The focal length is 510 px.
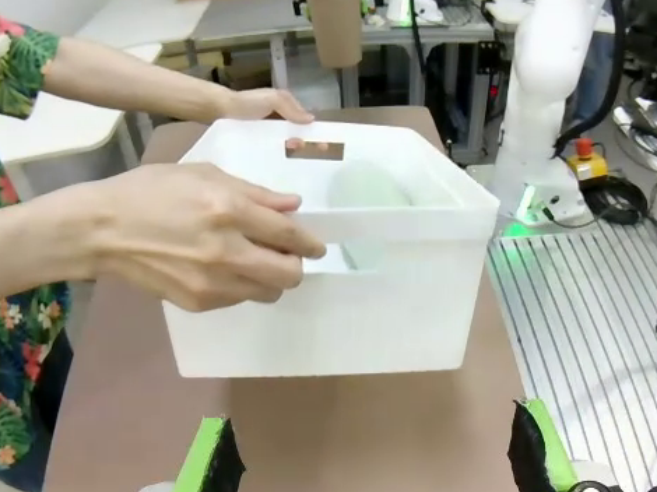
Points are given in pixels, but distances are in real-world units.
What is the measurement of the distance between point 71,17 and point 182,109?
2139 millimetres

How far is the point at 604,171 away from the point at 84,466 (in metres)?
1.13

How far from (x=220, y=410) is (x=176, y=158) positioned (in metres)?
0.57

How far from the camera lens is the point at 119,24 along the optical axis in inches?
77.73

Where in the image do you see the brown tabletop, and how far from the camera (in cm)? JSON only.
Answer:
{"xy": [362, 485], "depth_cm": 50.4}

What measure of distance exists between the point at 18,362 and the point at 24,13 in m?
1.87

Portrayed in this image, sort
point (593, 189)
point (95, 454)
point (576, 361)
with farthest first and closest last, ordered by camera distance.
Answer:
point (593, 189)
point (576, 361)
point (95, 454)

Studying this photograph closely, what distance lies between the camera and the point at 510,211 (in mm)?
980

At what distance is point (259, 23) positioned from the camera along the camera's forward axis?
176.0 cm

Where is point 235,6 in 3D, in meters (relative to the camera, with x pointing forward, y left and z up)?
(1.941, 0.385, 1.008)

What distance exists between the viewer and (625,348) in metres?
0.76

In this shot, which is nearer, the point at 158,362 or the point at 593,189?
the point at 158,362

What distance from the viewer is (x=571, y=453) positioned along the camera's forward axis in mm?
638

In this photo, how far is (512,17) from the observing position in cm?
181.1

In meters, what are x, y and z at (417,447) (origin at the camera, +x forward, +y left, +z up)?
(0.533, -0.101, -0.226)

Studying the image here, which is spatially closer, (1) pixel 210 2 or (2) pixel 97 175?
(1) pixel 210 2

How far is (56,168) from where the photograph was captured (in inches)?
82.47

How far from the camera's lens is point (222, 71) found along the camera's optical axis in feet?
7.11
